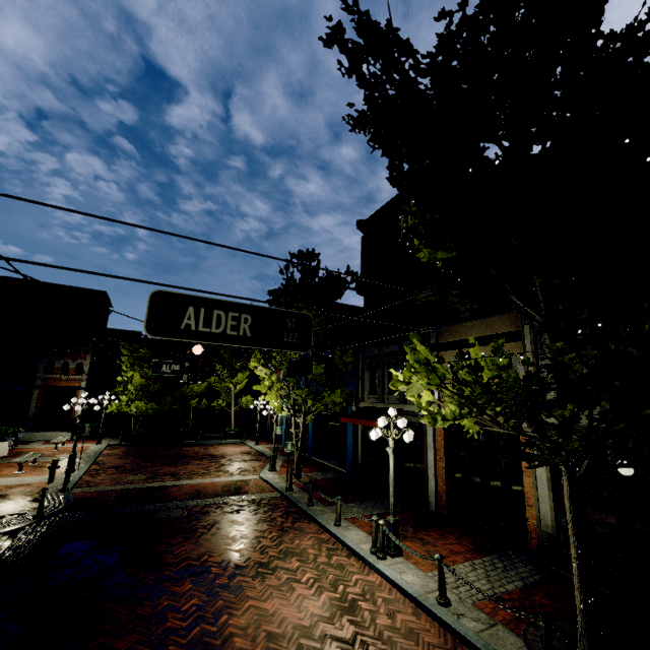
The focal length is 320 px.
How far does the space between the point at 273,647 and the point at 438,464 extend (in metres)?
8.57

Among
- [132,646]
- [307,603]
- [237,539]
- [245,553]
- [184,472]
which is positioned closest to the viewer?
[132,646]

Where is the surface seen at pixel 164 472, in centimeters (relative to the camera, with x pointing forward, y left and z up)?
(1648, 816, -750)

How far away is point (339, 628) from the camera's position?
588 cm

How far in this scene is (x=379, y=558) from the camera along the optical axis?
8.13m

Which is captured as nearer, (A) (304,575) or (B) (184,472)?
(A) (304,575)

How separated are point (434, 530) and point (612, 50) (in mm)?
11584

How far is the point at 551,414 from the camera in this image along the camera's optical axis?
4465 mm

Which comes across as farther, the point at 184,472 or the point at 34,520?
the point at 184,472

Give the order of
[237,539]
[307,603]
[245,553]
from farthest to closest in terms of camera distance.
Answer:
[237,539] → [245,553] → [307,603]

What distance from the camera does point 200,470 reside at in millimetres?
17203

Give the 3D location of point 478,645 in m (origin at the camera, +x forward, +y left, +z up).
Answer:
(5.38, -2.54, -5.30)

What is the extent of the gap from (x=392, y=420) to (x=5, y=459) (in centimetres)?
2121

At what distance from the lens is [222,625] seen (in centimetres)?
584

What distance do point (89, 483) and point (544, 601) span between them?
1651 cm

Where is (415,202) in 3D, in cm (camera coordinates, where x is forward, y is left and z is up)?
(561, -157, 211)

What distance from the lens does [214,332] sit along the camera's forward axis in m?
3.34

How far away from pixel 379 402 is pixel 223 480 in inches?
325

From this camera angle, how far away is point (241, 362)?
2808cm

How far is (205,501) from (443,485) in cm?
895

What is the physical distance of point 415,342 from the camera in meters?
6.02

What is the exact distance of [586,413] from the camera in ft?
27.7
